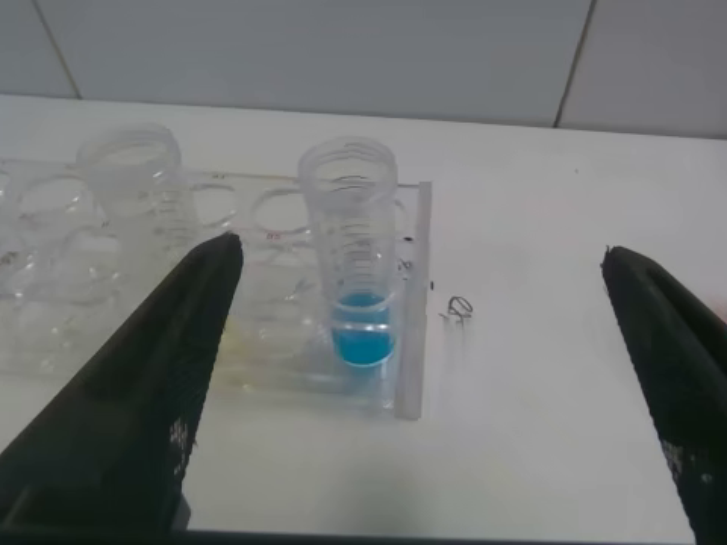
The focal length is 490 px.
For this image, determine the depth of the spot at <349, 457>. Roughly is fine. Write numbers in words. two hundred twelve millimetres
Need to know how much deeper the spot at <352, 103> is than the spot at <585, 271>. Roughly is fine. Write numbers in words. one hundred fourteen millimetres
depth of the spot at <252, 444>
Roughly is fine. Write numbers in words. two hundred eighteen millimetres
